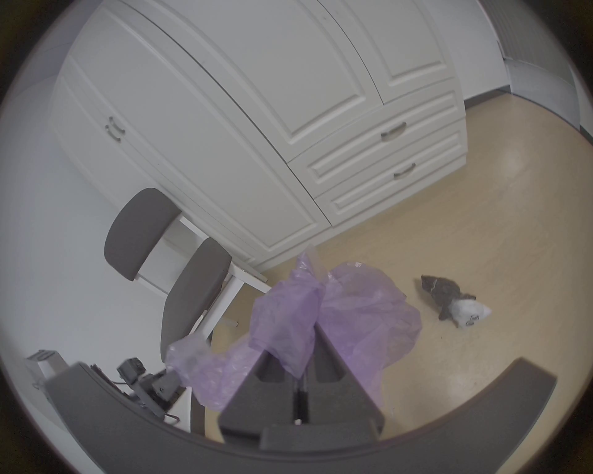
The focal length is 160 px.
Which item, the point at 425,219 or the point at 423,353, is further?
the point at 425,219

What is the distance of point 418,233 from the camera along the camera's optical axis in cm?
54.4

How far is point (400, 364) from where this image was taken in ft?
1.117

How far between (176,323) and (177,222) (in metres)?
0.492

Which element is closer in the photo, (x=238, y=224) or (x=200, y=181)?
(x=200, y=181)

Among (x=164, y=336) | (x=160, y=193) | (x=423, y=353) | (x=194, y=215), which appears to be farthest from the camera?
(x=194, y=215)

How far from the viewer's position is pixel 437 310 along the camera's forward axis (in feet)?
1.196

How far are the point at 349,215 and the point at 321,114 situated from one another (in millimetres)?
440

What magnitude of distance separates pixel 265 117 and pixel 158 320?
1.130 m

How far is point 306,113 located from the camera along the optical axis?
1.385 feet

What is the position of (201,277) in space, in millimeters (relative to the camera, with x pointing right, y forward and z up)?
(-277, 418, -116)

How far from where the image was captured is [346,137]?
0.473 m

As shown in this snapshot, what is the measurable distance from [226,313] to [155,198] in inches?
31.79

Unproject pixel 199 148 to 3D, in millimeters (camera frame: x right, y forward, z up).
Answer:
(-335, 459, 309)

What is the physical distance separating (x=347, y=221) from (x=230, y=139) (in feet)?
1.971

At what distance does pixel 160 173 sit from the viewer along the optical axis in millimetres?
492

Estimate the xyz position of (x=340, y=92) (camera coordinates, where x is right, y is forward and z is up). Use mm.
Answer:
(135, 377, 444)

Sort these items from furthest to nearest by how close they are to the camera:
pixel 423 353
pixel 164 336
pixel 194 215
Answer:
1. pixel 194 215
2. pixel 164 336
3. pixel 423 353

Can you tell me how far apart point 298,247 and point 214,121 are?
2.202 feet

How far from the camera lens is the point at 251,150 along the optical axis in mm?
491

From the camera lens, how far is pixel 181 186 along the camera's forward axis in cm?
54.3

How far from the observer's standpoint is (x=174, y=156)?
46.0 cm

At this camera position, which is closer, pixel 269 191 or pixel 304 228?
pixel 269 191
